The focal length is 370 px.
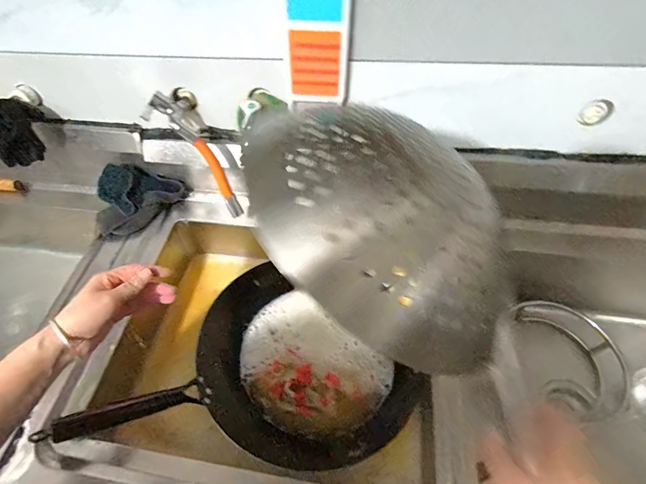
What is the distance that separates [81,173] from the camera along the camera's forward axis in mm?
811

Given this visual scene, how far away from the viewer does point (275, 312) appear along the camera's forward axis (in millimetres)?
789

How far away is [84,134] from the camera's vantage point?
740mm

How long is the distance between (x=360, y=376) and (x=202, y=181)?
0.514 metres

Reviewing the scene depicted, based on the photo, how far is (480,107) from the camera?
2.191 feet

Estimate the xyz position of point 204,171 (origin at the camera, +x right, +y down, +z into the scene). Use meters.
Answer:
(-0.255, -0.151, 0.776)

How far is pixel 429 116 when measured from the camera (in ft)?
2.225

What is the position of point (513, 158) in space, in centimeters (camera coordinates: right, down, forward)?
(35.5, -15.6, 72.3)

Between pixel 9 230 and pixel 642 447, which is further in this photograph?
pixel 9 230

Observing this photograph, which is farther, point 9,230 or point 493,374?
point 9,230

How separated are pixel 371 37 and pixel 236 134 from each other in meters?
0.297

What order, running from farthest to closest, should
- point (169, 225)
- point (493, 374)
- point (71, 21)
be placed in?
1. point (169, 225)
2. point (71, 21)
3. point (493, 374)

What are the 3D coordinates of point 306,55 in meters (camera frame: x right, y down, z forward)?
(-0.027, -0.287, 0.570)

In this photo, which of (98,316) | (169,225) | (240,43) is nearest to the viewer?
(98,316)

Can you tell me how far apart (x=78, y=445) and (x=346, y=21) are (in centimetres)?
73.1

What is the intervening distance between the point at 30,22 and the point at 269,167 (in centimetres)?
46.5

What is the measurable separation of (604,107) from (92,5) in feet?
2.724

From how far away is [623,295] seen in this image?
85.3cm

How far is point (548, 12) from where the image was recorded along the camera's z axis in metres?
0.556

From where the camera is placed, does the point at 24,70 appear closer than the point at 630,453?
Yes

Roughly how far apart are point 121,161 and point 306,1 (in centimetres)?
49.9

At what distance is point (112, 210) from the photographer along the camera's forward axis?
2.438ft

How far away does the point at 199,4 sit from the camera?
706 millimetres
